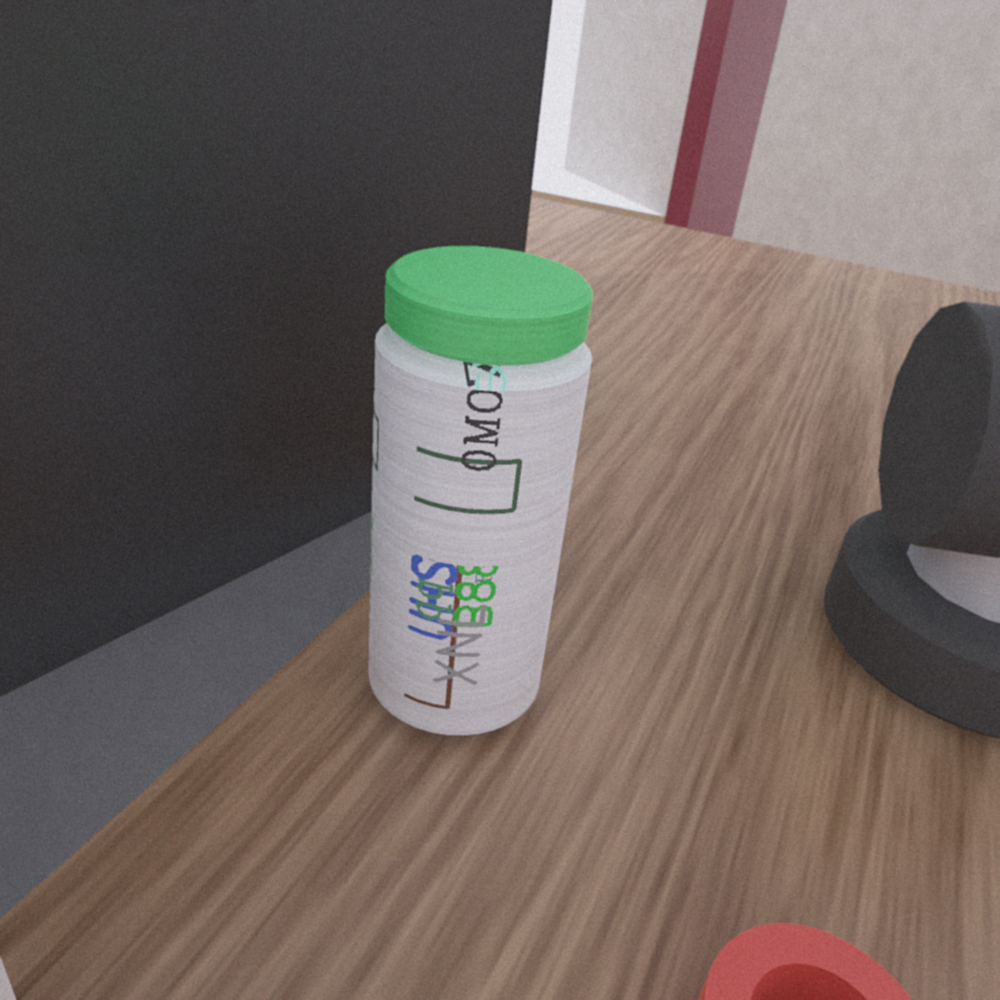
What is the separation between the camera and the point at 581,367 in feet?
0.752

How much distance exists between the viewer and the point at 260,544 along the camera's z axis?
0.346 meters

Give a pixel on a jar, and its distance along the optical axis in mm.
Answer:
(471, 479), 227 mm

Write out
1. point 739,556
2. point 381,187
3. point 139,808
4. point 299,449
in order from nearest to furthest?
point 139,808
point 381,187
point 299,449
point 739,556

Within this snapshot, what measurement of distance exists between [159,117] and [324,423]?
13.1 cm

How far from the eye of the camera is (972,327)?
0.929 ft

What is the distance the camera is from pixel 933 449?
0.299 meters

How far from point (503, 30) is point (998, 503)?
251mm

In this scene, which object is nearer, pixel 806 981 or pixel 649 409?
pixel 806 981

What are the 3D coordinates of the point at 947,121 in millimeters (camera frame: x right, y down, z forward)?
(1588, -1343, 3053)

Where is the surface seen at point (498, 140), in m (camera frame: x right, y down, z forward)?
(-0.001, -0.151, 0.361)

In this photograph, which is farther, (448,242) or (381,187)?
(448,242)

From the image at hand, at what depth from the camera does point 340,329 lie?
333mm

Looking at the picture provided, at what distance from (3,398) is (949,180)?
351.6 cm

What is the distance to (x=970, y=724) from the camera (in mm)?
304

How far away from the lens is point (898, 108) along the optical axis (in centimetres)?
321.9

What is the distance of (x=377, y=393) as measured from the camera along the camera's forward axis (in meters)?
0.235

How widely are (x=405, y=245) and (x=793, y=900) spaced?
0.266 meters
